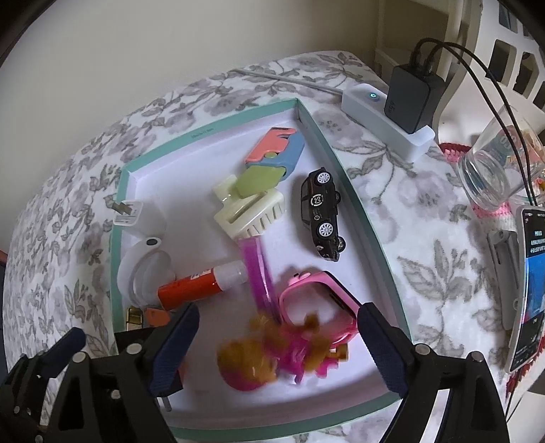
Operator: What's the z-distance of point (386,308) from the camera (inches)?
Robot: 5.5 inches.
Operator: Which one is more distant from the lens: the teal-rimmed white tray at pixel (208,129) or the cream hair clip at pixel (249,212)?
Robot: The teal-rimmed white tray.
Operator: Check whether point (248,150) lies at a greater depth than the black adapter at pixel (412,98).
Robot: Yes.
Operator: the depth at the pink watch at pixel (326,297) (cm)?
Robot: 15.6 centimetres.
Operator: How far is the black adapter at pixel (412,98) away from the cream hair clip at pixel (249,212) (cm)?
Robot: 18.2 centimetres.
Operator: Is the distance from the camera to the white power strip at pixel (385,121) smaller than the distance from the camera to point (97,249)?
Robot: Yes.
